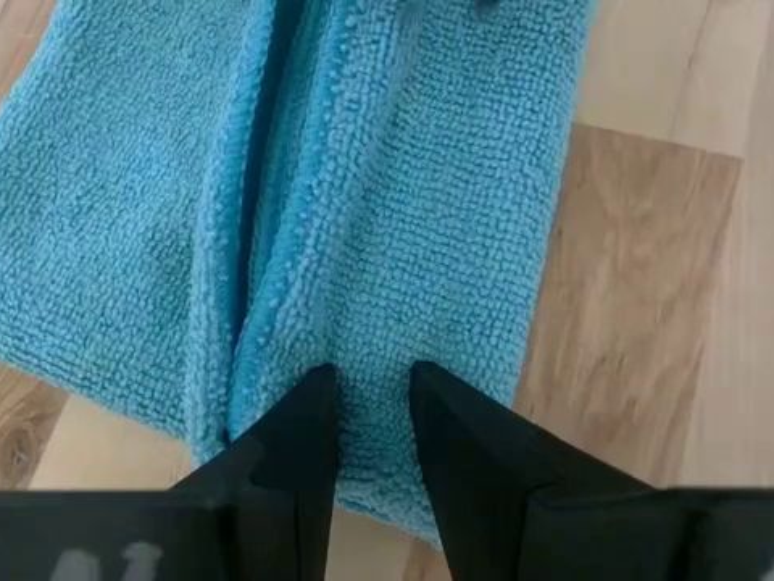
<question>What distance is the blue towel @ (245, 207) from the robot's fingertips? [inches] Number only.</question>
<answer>2</answer>
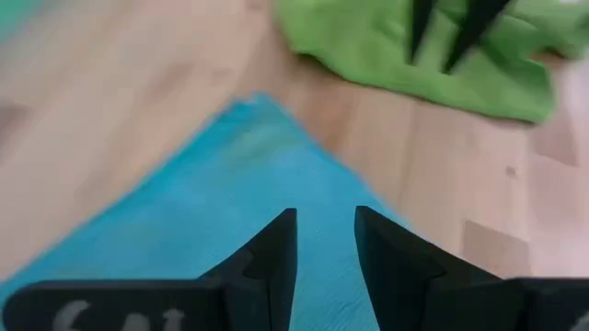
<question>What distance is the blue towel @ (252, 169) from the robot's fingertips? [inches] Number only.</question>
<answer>3</answer>
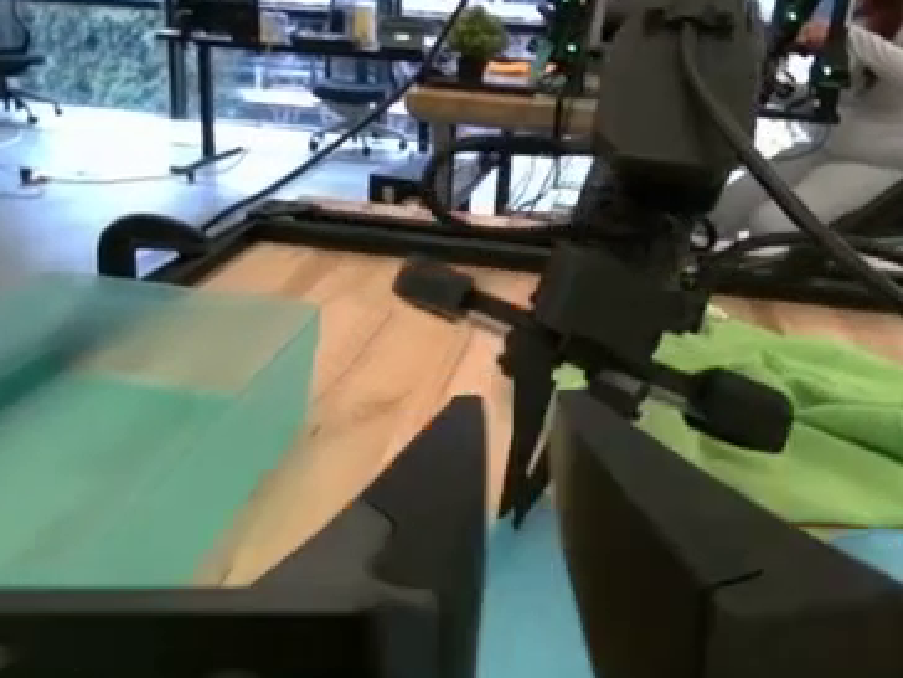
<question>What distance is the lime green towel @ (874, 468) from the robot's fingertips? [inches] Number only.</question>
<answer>15</answer>
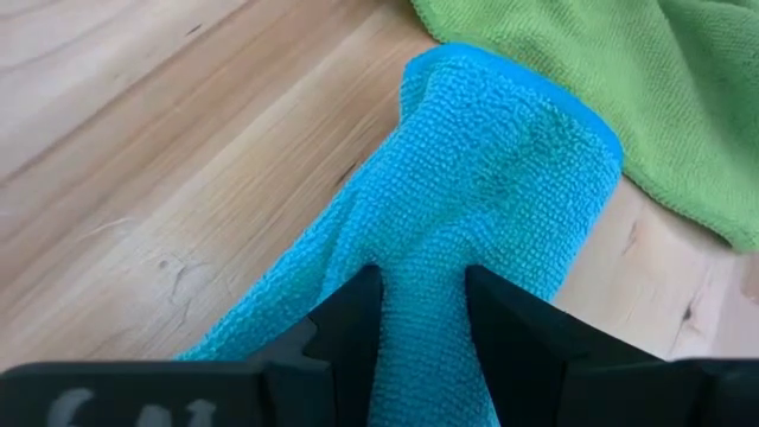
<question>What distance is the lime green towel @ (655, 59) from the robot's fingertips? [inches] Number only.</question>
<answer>5</answer>
